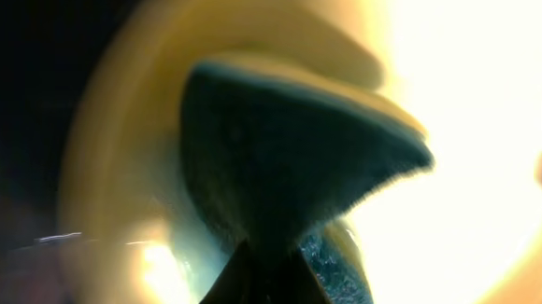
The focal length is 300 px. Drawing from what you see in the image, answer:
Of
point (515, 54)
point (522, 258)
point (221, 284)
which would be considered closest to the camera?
point (221, 284)

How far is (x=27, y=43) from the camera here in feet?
0.26

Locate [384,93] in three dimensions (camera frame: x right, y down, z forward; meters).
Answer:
(0.039, -0.020, 0.105)

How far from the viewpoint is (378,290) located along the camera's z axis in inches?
5.04

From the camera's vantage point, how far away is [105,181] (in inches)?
3.68

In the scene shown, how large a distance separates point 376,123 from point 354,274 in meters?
0.06

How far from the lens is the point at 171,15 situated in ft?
0.28

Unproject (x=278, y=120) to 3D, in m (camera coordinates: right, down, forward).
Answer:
(0.002, -0.009, 0.091)

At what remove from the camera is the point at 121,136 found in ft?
0.30

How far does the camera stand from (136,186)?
9.6 cm

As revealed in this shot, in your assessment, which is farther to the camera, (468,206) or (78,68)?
(468,206)

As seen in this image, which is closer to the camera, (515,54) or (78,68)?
(78,68)

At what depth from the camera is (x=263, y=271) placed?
0.261 feet

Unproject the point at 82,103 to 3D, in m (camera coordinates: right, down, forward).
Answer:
(-0.054, -0.014, 0.085)

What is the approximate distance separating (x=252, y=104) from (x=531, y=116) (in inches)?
4.33

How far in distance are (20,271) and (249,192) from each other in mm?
78

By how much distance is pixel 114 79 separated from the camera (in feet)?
0.28

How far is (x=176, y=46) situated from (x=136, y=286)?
8.4 centimetres

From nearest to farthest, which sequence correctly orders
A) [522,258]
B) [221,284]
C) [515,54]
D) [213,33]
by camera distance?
[221,284] < [213,33] < [515,54] < [522,258]

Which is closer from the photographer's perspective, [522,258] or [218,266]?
[218,266]

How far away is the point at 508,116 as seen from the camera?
116 mm
